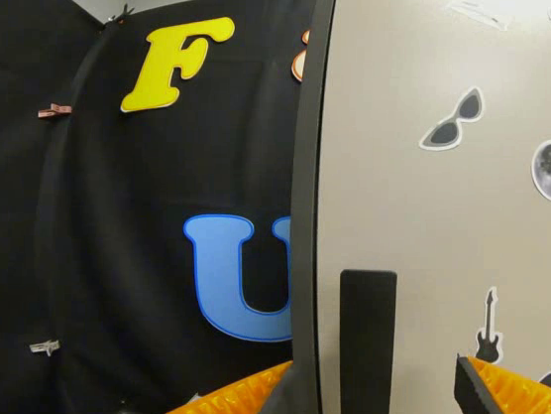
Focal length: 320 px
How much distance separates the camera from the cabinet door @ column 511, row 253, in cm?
15.6 cm.

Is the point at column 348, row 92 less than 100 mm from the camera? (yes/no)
No.

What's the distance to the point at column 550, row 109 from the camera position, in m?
0.152 m.

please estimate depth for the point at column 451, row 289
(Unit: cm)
16.7 cm.

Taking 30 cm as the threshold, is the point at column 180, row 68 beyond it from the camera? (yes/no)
Yes.

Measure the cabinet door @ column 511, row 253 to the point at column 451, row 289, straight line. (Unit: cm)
4.7 cm.

